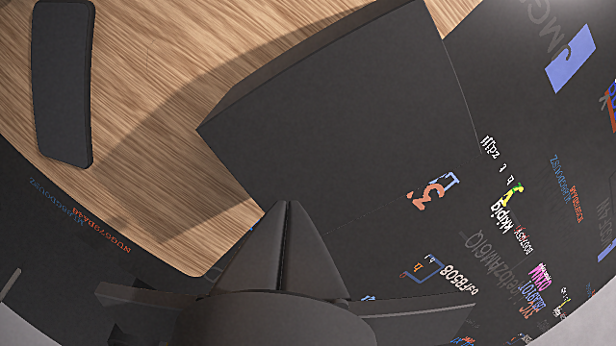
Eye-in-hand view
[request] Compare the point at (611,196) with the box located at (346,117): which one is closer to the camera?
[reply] the box located at (346,117)
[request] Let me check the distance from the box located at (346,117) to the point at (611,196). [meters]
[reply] 0.421 m
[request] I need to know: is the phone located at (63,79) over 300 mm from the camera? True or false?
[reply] false
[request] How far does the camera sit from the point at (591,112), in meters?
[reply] 0.203 m
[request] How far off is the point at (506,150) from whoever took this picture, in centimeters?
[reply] 22.5 cm
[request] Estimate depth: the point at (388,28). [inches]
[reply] 4.2 in
